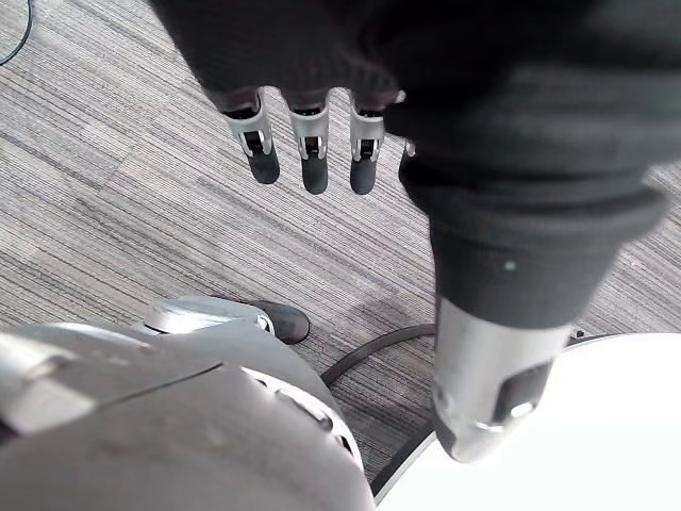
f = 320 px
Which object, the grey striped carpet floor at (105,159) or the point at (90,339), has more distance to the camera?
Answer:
The grey striped carpet floor at (105,159)
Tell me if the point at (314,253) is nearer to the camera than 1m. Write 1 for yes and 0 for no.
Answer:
1
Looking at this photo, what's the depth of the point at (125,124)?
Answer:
Approx. 0.613m
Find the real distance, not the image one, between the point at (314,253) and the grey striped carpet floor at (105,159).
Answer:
Approx. 0.425m
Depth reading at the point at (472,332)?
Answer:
Approx. 0.064m
